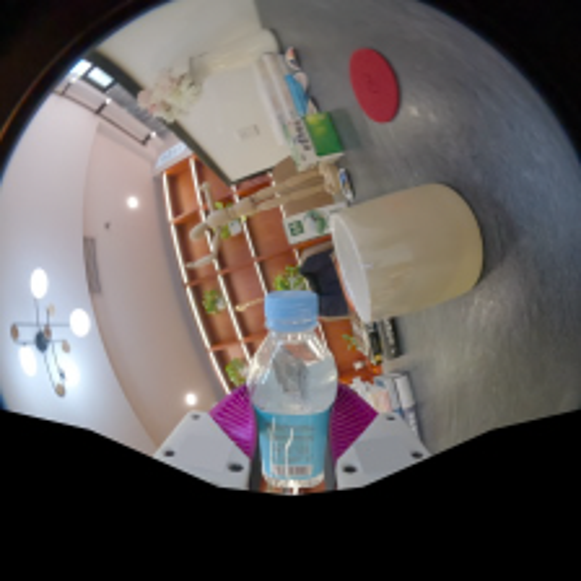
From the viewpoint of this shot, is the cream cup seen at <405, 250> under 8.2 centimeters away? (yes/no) no
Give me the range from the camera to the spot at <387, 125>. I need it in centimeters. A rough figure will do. about 15 centimeters
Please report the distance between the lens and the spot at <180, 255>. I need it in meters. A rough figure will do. about 2.38 meters
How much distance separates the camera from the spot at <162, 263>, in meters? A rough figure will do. about 2.26 meters
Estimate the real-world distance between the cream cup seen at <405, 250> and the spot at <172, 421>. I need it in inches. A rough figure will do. about 91 inches
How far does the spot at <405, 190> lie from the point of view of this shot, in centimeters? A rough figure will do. about 13 centimeters
